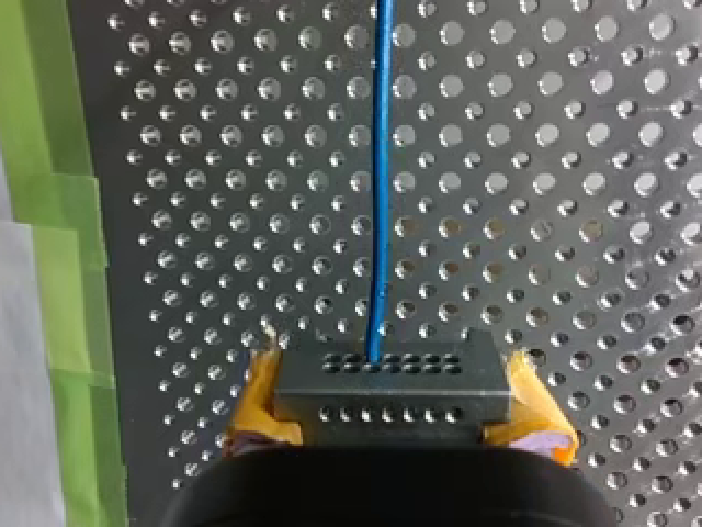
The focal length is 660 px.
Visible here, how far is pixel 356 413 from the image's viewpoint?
0.372 feet

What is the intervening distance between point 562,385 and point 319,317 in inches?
4.68

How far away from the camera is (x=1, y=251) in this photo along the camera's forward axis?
0.357m

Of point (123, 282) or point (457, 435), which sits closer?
point (457, 435)

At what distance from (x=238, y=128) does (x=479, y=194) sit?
11.3 cm

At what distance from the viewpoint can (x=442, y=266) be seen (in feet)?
0.979

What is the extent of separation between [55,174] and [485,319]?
22.1 cm

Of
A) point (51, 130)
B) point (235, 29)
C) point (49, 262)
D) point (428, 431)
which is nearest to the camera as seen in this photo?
point (428, 431)

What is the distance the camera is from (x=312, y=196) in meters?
0.304

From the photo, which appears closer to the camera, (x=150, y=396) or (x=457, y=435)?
(x=457, y=435)

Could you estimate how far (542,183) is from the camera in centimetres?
27.8

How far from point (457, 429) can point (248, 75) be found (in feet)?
0.730

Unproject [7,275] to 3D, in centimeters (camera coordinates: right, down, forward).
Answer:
(-18.2, 0.7, 36.1)

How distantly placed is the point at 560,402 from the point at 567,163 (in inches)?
4.36

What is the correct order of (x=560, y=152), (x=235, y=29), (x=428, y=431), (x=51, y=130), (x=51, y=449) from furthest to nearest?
1. (x=51, y=449)
2. (x=51, y=130)
3. (x=235, y=29)
4. (x=560, y=152)
5. (x=428, y=431)

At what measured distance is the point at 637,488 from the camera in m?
0.305

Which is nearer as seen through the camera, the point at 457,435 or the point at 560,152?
the point at 457,435

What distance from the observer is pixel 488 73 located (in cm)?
27.0

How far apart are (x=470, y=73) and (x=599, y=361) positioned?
0.139 metres

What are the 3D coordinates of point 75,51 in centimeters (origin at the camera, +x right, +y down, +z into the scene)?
(-12.6, -9.7, 31.3)

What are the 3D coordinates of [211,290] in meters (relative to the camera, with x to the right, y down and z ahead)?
(-0.069, 0.014, 0.332)

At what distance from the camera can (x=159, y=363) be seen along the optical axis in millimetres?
352

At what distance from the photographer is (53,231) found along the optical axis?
344 mm
